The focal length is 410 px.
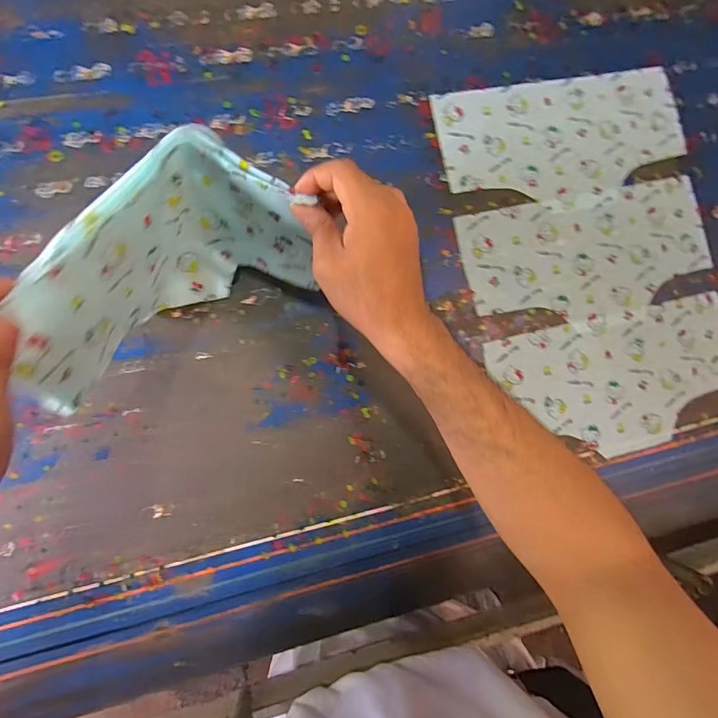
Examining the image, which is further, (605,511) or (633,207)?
(633,207)

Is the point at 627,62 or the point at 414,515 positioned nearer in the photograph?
the point at 414,515

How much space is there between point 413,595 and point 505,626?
102mm

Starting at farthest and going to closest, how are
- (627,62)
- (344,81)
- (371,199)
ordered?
(627,62), (344,81), (371,199)

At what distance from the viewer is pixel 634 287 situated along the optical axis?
50.8 centimetres

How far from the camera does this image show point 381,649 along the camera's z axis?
44.7 cm

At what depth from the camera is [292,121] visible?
467 mm

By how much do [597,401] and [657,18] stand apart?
0.505 m

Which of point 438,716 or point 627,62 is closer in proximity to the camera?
point 438,716

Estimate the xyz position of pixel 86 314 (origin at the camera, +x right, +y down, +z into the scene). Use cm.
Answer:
(-19.8, -3.2, 29.8)

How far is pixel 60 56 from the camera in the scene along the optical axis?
0.439 metres

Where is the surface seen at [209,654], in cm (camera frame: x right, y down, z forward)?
(-15.2, 30.1, 41.9)

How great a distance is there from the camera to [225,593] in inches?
16.84

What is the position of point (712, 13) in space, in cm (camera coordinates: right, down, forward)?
(46.7, -45.7, 54.4)

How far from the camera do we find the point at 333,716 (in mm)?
339

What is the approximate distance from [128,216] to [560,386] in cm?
46.9

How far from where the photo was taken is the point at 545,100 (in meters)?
0.510

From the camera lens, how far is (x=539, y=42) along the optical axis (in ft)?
1.688

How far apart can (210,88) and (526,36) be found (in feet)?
1.281

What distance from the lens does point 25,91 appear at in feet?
1.409

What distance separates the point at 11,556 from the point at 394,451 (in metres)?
0.395

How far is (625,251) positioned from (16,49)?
718mm

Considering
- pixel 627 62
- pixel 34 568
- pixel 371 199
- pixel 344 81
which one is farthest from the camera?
pixel 627 62
